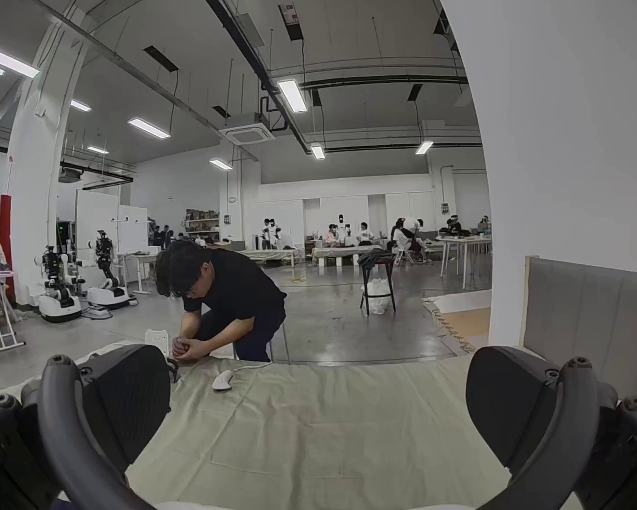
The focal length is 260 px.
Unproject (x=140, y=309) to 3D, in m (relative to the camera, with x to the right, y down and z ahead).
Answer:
(-2.584, 0.867, 3.286)

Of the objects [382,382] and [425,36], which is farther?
[425,36]

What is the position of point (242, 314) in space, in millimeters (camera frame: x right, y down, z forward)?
(-348, 279, 1169)

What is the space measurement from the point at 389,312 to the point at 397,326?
0.504 m

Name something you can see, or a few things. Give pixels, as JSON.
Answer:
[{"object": "cord", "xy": [250, 367]}]

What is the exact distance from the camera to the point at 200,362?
1023 mm

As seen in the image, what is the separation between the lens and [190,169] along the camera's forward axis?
845.0 centimetres

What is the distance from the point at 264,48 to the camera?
15.344 ft

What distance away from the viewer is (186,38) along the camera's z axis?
151.21 inches

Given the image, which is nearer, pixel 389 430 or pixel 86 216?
pixel 389 430

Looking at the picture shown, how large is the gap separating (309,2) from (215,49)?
7.836 ft

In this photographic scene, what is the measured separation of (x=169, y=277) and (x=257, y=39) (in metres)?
5.869

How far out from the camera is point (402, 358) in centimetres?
197.4

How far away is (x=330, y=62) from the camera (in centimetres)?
522.6

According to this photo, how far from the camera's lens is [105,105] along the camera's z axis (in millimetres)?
5145

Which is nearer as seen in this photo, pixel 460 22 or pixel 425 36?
pixel 460 22

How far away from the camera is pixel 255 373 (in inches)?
37.54

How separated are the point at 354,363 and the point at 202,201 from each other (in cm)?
809.8
